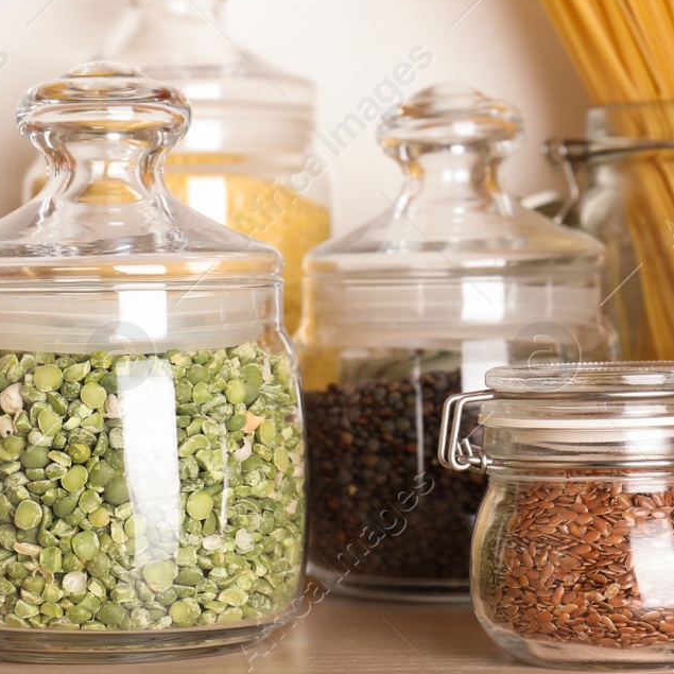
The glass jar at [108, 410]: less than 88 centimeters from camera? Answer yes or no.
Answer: yes
